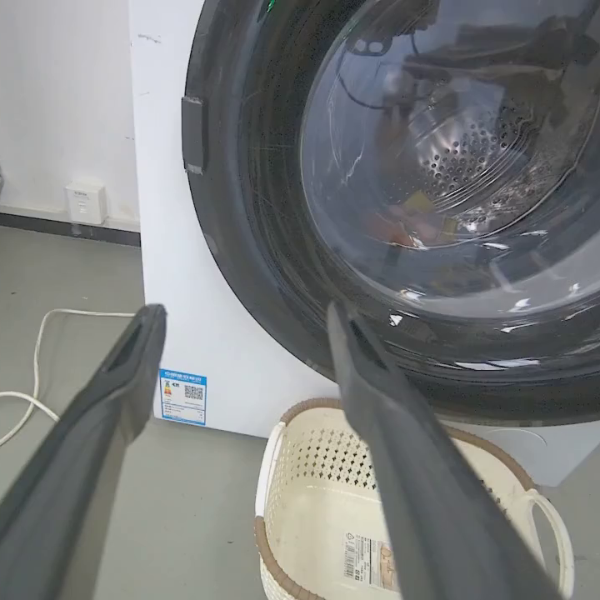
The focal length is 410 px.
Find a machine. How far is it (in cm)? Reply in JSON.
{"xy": [485, 167], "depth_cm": 38.6}
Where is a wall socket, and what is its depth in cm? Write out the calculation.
Pixel: (85, 192)
Endpoints: (83, 180), (89, 224)
Size in pixels = sqrt((89 - 83)**2 + (224 - 180)**2) = 44 px
Physical size ~ 11.4 cm
Distance = focal length * physical size / size in pixels = 410 * 11.4 / 44 = 106.2 cm
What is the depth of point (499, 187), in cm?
39.3
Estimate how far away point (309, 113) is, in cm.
36.1
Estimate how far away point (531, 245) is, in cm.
40.7
